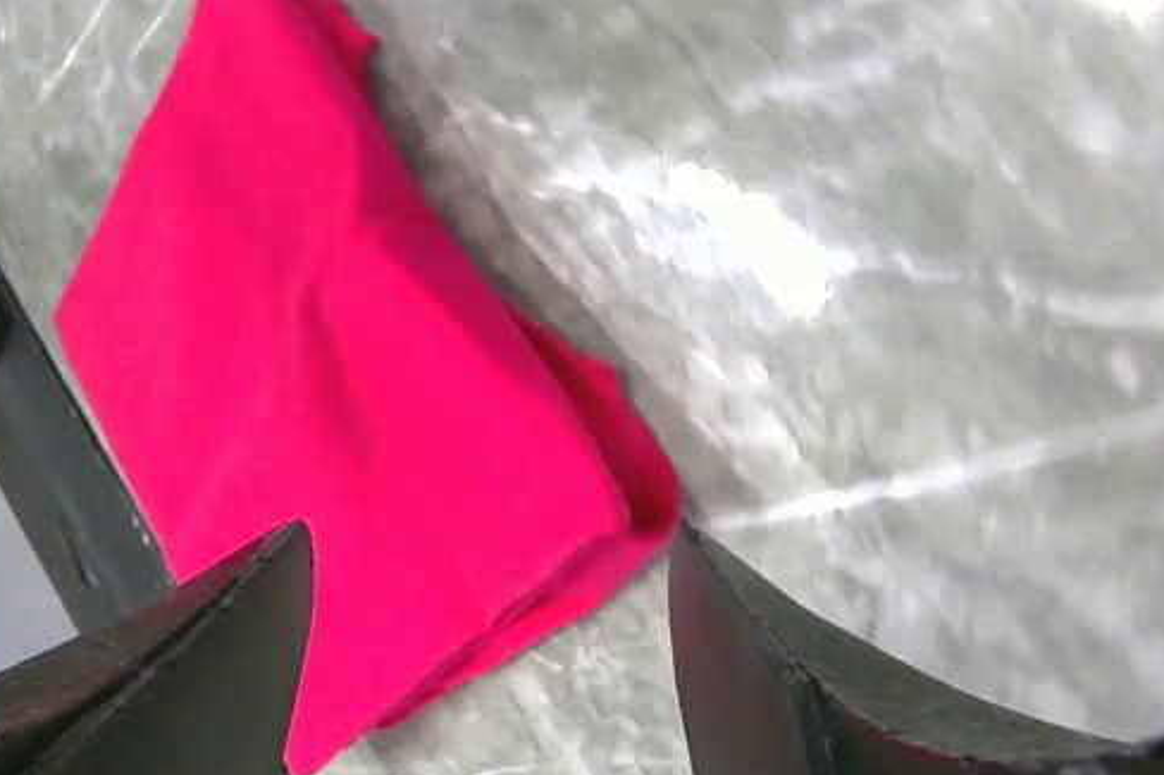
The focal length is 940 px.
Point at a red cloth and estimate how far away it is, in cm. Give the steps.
Pixel: (292, 351)
Edge pixels: (162, 88), (504, 658)
Size in the image = sqrt((504 - 162)**2 + (658 - 88)**2) = 665 px
Real size ~ 24.0 cm
Distance from the camera = focal length * real size / size in the image = 940 * 24.0 / 665 = 33.9 cm
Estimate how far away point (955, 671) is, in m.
0.238
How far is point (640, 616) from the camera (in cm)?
29.8
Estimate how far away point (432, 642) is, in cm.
32.7
